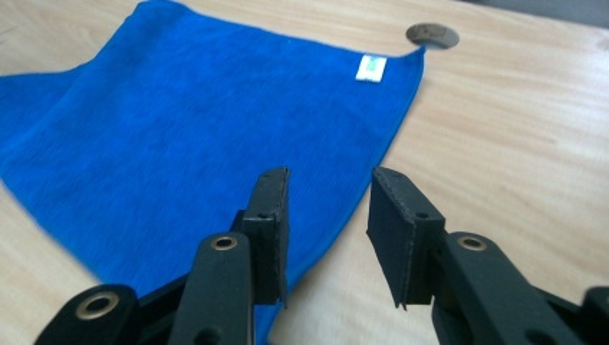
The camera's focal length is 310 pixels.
Operator: How far is pixel (356, 32) from me, looking through this camera? Round it.
Robot: 31 cm
Operator: How far is the label at (371, 68) from me, looking through this camera? Round it.
Robot: 27 cm
Operator: How far is pixel (412, 308) from me, looking through this camera? Round it.
Robot: 15 cm
Operator: How far is pixel (155, 120) from me, looking through this camera? Round it.
Robot: 24 cm
Operator: How far is pixel (351, 273) from me, looking through this camera? Round it.
Robot: 16 cm
Operator: How far is pixel (430, 72) from me, looking through this camera? Round it.
Robot: 26 cm
Operator: Along the viewing direction, how far away is pixel (325, 319)? Round it.
Robot: 15 cm
